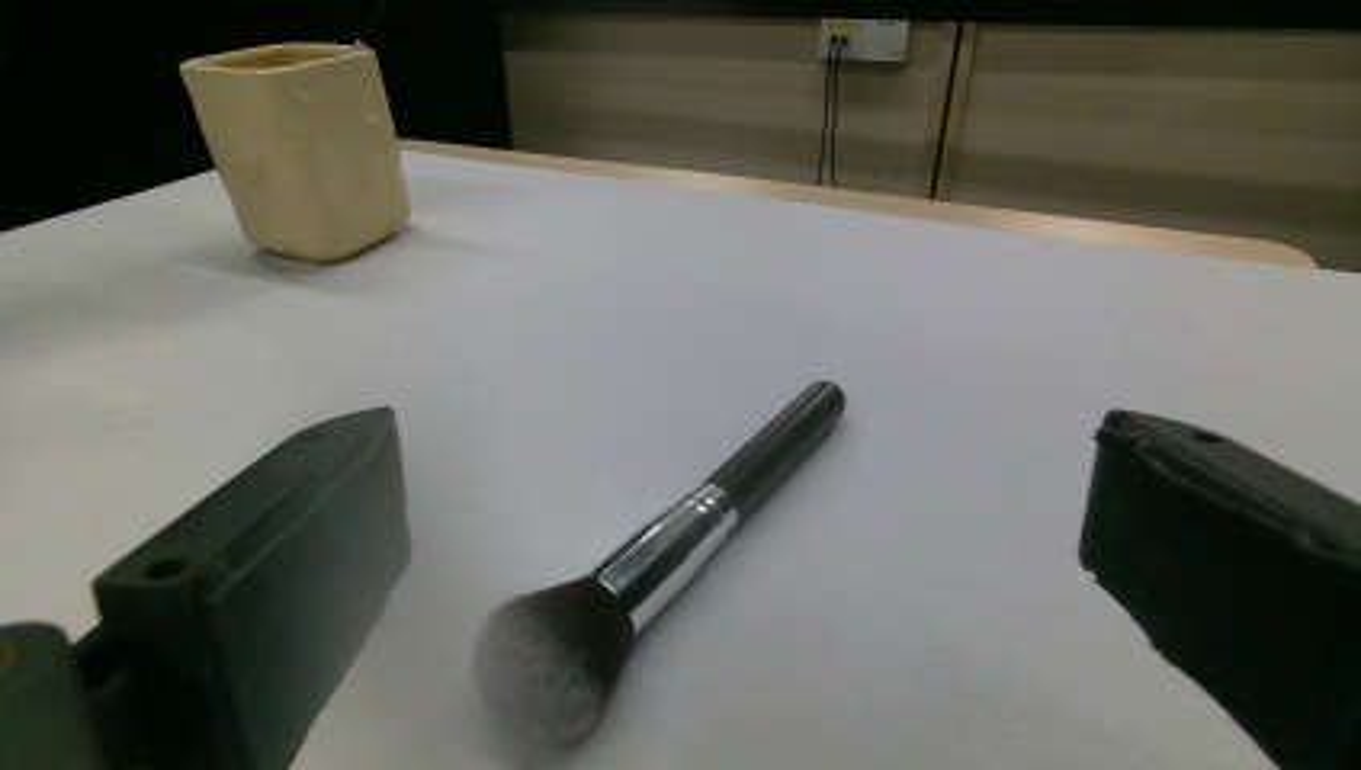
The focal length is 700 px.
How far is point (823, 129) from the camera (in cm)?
148.0
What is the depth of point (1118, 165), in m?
1.327
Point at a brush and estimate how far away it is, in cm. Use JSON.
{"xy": [672, 547], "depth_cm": 19.9}
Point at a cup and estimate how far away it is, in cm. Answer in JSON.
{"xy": [303, 149], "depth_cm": 37.3}
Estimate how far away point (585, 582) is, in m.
0.182
